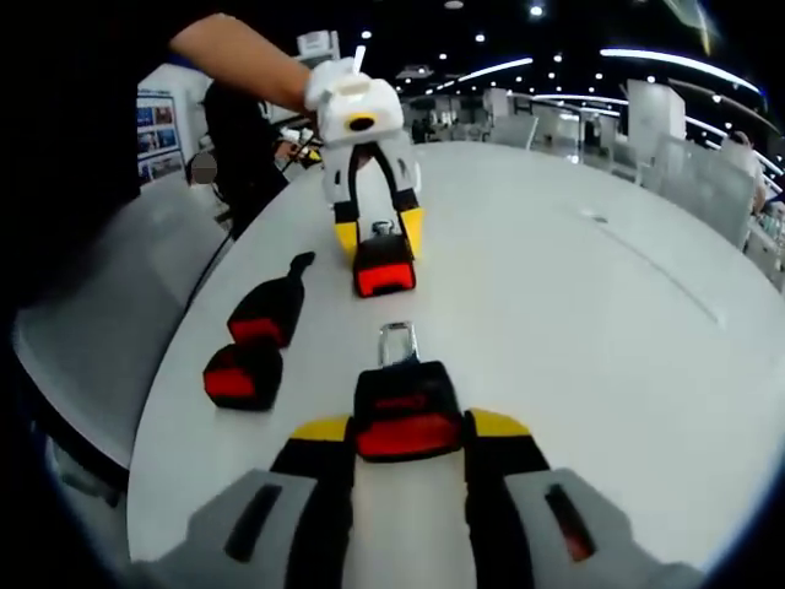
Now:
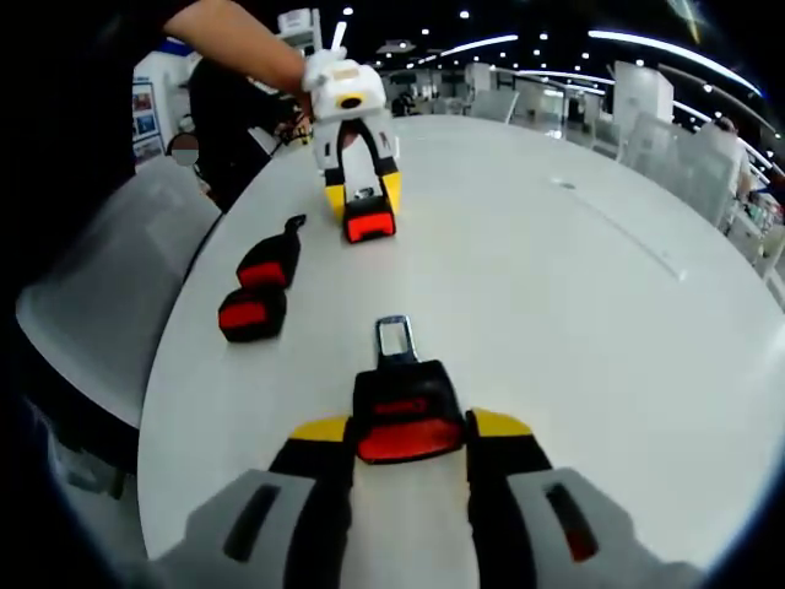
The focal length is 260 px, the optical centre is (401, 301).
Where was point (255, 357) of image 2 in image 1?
[246, 429]
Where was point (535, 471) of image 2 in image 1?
on the gripper
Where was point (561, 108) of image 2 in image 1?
[577, 132]
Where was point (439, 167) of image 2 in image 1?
[462, 199]
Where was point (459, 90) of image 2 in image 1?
[477, 116]
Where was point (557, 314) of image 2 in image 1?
[601, 391]
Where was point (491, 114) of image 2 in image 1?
[510, 140]
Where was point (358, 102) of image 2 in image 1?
[371, 123]
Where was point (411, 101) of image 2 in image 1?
[431, 127]
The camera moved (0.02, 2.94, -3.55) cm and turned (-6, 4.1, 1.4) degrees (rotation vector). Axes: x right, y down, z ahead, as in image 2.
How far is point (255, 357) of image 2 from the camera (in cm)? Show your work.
Match in image 1: (246, 429)
Lens distortion: too large to triangulate
Depth by eye ≈ 16.4 cm
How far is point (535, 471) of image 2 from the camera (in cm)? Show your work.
Match in image 1: it moves with the camera, so can't triangulate
Depth by eye ≈ 5.6 cm
